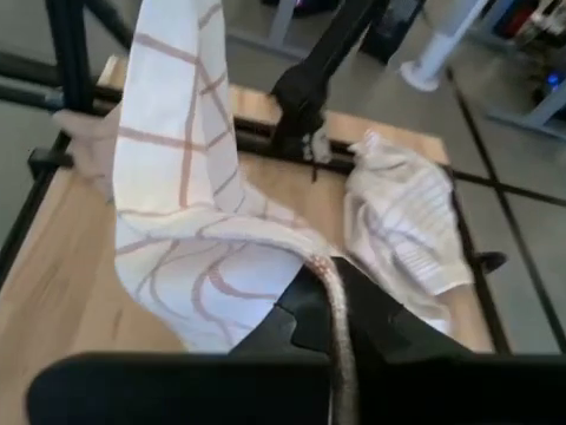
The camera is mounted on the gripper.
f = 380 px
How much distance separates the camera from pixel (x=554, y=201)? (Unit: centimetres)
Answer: Roughly 226.1 cm.
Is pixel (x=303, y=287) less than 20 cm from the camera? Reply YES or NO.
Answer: YES
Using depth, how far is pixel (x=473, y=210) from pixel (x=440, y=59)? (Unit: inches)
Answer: About 44.0 in apart.
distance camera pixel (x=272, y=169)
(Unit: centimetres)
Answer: 72.1 cm from the camera.
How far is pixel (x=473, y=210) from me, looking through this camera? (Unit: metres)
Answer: Approximately 1.998 m.
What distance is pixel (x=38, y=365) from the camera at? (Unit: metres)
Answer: Estimated at 0.436 m.
